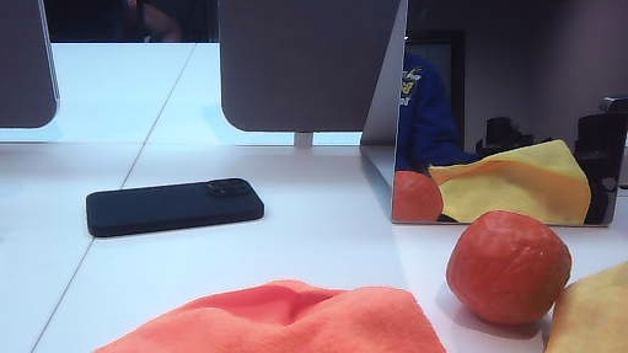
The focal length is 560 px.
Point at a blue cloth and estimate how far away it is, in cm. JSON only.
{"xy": [427, 140], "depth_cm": 49.2}
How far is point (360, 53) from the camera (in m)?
0.630
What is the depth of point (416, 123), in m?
0.489
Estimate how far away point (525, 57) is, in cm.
47.0
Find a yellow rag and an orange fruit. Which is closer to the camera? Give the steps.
Yellow rag: pixel (538, 181), depth ~ 49.6 cm
Orange fruit: pixel (509, 263), depth ~ 33.8 cm
Comparison: 33.8 < 49.6
Closer to the camera: orange fruit
